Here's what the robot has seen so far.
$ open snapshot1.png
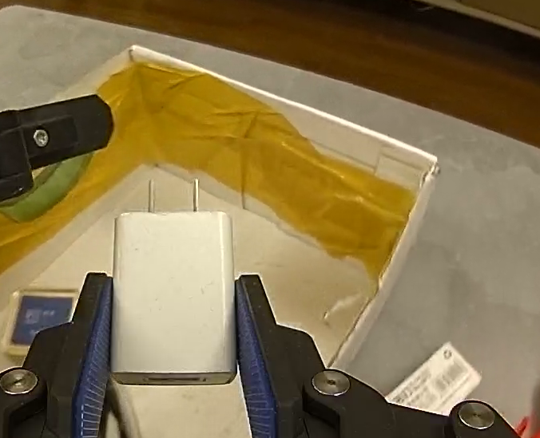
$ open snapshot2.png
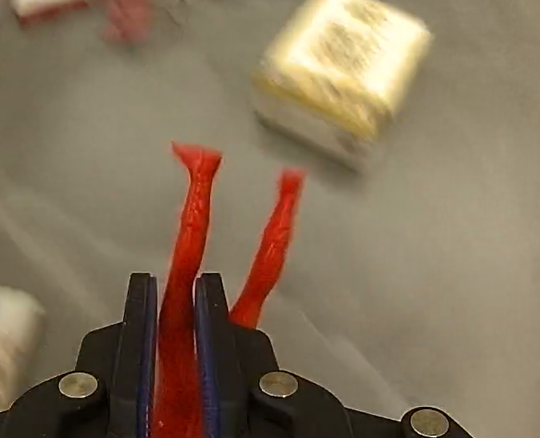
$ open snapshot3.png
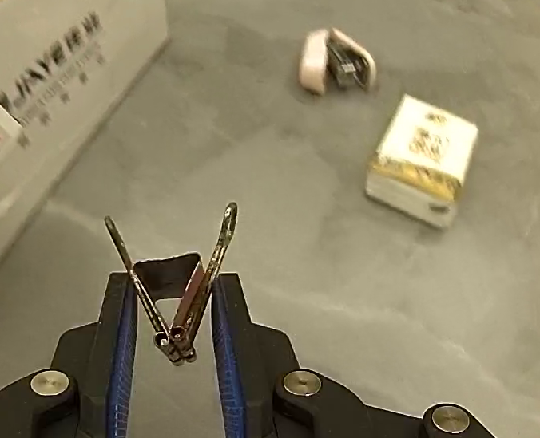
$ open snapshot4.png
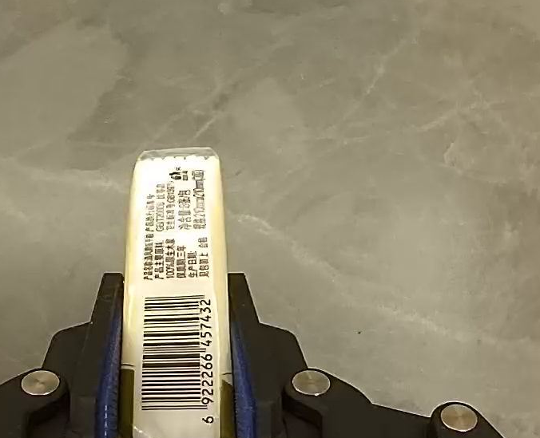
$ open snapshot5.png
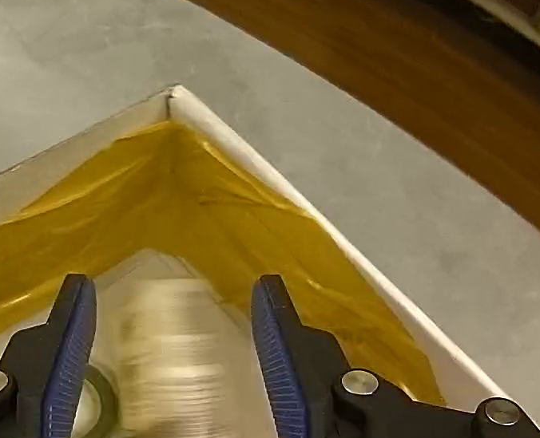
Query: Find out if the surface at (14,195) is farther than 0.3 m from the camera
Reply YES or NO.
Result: NO
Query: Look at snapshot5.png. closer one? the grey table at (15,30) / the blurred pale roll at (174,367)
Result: the blurred pale roll
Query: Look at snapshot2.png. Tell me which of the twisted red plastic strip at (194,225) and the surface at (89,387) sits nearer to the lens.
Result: The surface at (89,387), I think.
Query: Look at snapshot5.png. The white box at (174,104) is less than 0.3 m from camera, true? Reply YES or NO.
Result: YES
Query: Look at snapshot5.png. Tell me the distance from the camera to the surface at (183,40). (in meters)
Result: Maybe 0.352 m.
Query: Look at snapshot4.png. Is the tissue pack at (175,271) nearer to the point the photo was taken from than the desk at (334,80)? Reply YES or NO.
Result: YES
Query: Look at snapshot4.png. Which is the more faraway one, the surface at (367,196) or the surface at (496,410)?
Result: The surface at (367,196) is deeper.
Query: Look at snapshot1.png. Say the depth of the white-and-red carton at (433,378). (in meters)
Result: I'd estimate 0.290 m.
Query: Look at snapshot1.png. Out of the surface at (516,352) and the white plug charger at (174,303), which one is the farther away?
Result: The surface at (516,352) is further away.
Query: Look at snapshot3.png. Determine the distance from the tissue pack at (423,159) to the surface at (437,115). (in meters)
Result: About 0.044 m, straight-line.
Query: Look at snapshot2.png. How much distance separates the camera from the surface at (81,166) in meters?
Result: Depth: 0.205 m.
